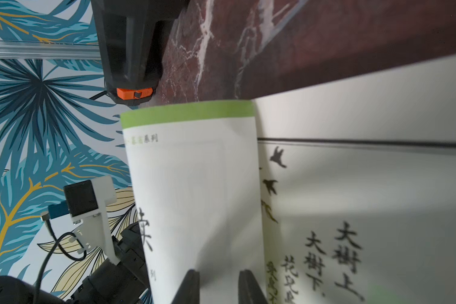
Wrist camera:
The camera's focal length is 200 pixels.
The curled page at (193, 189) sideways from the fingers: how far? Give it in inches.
Lining my fingers up with the curled page at (193, 189) takes a sideways move of 0.5 inches left.
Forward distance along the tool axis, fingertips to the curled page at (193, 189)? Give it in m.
In the gripper's forward direction, the gap from the tips to the curled page at (193, 189) measures 0.019 meters.
